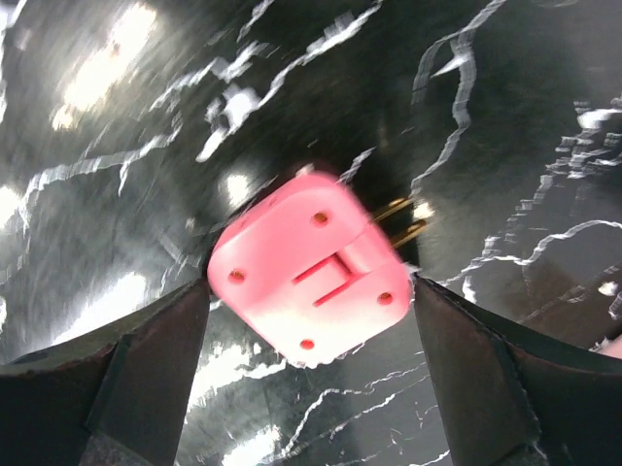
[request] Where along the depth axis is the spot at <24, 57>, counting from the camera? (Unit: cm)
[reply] 11.3
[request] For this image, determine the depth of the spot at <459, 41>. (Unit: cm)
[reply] 11.3
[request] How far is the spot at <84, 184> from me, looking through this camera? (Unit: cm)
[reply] 13.2
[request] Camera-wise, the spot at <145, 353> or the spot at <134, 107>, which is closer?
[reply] spot at <145, 353>
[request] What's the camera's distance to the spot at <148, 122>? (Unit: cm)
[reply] 12.2
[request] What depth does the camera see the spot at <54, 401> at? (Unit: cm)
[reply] 6.2
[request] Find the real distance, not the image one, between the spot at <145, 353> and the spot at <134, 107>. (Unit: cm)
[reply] 7.7
